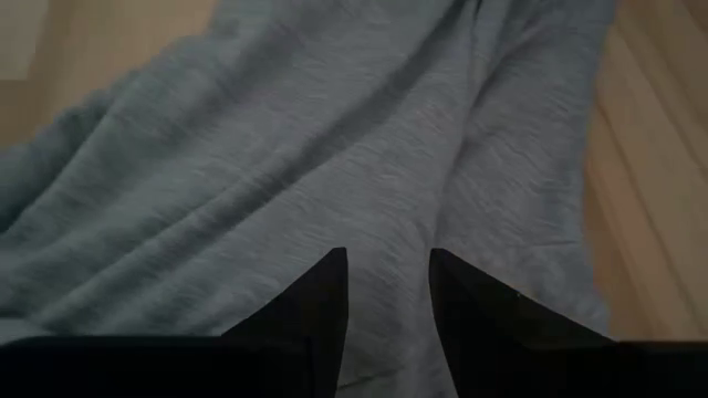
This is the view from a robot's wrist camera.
How far ahead of the fingertips is the grey cloth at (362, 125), measured along the gripper's pointing direction?
approx. 83 mm

How far left or right of the fingertips is the grey cloth?
left by 8 mm

To point my fingers straight at the grey cloth, up or down in my image?
up

